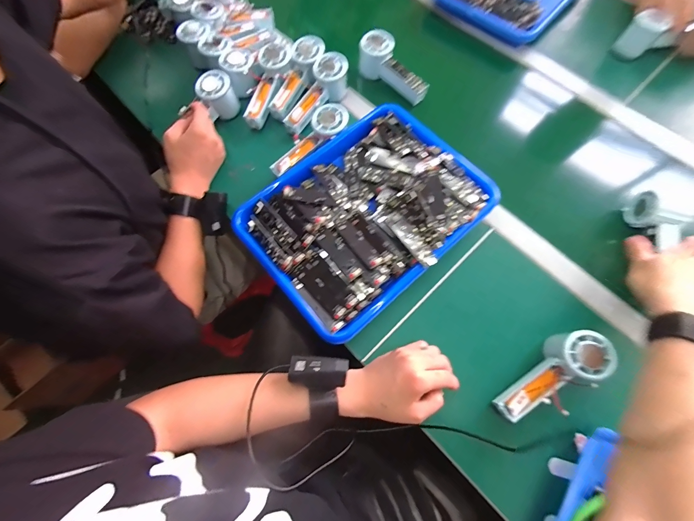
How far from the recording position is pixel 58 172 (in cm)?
26.0

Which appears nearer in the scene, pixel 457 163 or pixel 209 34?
pixel 457 163

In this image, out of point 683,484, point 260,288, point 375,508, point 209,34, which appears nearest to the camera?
point 683,484

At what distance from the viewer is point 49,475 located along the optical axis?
0.693ft

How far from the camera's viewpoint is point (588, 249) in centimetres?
56.7

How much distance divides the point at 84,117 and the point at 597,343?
2.206 feet

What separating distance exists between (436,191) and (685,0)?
0.690 m

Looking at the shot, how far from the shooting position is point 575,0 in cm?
68.2

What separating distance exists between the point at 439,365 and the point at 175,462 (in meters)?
0.310

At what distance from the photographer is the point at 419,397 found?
0.351 m

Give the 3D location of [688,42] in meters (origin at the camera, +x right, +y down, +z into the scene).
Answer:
(0.675, -0.431, 0.587)

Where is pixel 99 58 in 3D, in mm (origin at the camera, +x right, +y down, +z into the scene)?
(-507, -415, 609)

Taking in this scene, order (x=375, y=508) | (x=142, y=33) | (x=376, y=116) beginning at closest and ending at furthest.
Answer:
1. (x=375, y=508)
2. (x=376, y=116)
3. (x=142, y=33)

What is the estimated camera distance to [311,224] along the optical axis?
416mm

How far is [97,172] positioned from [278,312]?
31.8 centimetres

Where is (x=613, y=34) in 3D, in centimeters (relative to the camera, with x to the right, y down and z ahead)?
(59.9, -50.7, 66.6)

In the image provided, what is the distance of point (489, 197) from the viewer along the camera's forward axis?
16.99 inches

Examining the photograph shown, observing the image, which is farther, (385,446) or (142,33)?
(142,33)

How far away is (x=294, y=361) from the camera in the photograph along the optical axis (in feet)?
1.176

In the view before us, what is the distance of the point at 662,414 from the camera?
25.3cm

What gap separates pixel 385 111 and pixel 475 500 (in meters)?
0.625

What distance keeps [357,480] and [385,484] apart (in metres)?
0.040

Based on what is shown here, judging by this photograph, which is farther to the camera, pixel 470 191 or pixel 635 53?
pixel 635 53
